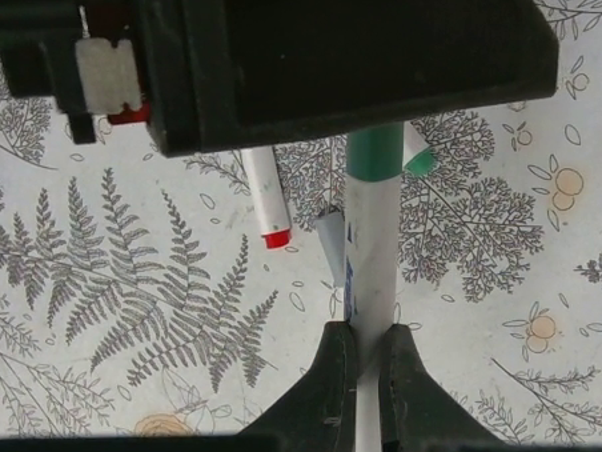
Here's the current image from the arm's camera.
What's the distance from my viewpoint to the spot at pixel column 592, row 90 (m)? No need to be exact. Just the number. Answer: 0.21
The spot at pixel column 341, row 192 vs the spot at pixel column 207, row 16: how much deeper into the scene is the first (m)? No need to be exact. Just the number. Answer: 0.17
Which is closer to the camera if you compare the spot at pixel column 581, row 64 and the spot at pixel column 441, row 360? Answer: spot at pixel column 581, row 64
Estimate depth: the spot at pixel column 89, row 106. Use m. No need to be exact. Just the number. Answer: 0.08
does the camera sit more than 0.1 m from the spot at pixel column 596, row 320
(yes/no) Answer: yes
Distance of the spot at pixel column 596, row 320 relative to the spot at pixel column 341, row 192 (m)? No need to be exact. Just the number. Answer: 0.12
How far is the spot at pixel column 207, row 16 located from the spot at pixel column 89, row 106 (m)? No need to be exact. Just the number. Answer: 0.02
